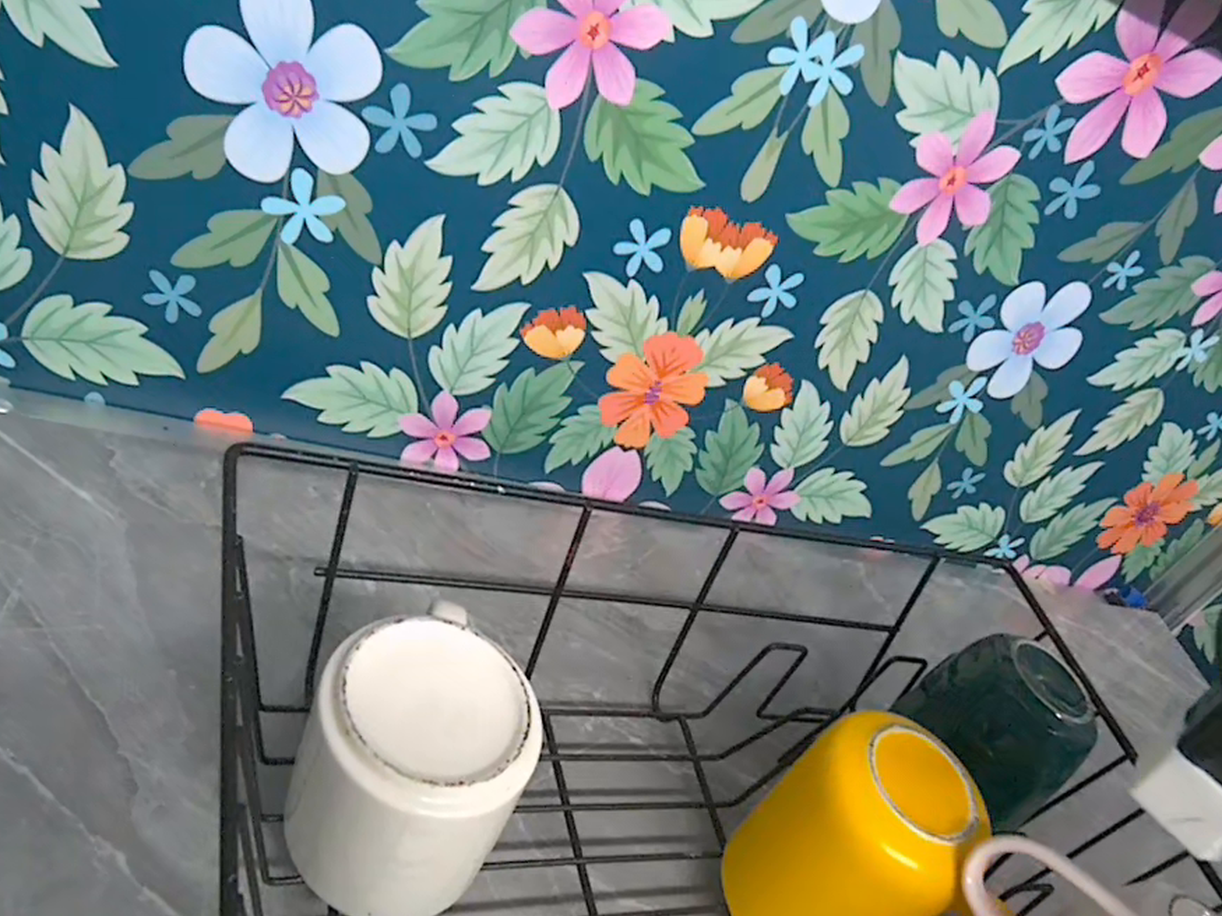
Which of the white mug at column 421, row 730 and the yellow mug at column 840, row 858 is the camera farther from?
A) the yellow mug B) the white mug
A

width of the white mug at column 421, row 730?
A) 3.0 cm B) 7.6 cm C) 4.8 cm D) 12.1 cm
B

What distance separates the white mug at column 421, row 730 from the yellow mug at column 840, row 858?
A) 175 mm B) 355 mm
A

